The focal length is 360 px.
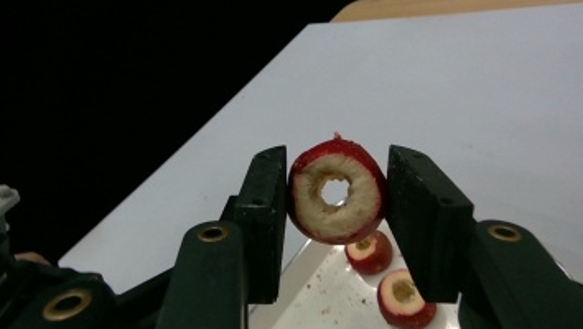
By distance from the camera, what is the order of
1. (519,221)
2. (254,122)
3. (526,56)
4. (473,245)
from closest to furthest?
(473,245) < (519,221) < (526,56) < (254,122)

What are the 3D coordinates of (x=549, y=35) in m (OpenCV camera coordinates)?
(0.215, -0.108, 0.284)

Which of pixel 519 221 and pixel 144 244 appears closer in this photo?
pixel 519 221

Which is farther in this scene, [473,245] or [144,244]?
[144,244]

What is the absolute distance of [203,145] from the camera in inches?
19.63

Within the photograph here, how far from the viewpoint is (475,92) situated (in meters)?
0.287

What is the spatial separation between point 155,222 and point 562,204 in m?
0.390

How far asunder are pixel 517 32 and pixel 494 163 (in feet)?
0.508

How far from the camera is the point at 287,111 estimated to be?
1.447ft

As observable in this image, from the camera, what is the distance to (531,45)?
0.944 feet

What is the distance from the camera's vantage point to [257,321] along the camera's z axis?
0.236 meters

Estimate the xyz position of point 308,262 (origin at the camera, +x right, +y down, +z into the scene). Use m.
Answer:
(0.012, 0.068, 0.250)

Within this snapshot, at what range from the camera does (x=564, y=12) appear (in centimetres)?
29.2

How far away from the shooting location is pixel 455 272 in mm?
71

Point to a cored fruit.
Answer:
(336,191)

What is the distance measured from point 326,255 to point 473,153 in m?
0.127

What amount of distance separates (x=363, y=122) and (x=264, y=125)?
0.147m

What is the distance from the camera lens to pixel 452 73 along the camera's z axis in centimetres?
31.9
